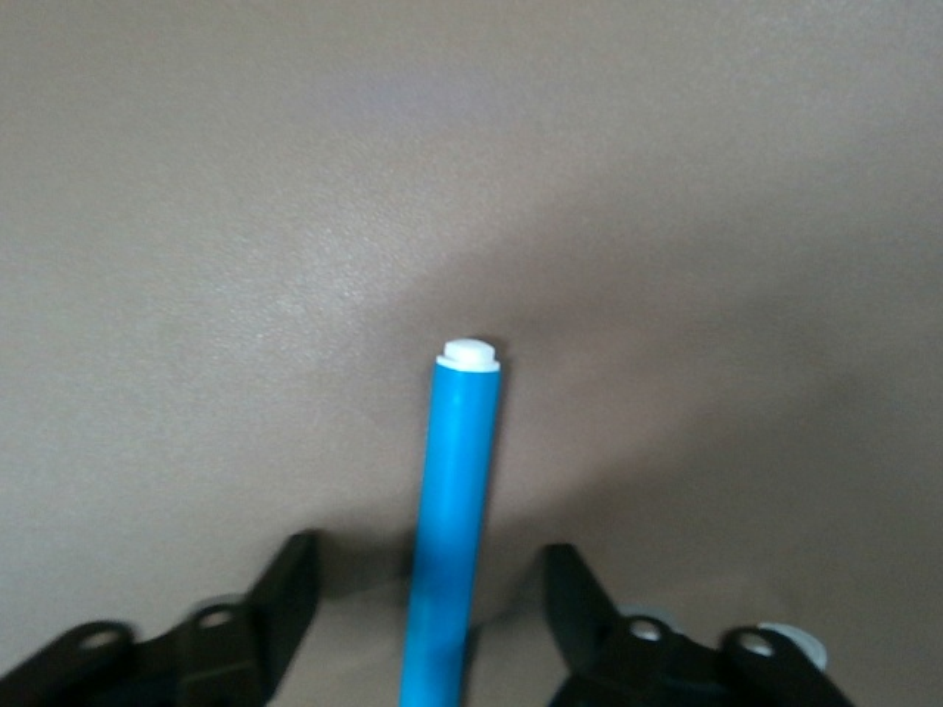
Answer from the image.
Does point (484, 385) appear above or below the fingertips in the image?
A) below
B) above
B) above
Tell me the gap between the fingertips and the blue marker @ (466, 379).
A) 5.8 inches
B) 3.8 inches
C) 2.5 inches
C) 2.5 inches
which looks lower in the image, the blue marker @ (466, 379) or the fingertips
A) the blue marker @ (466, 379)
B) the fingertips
B) the fingertips
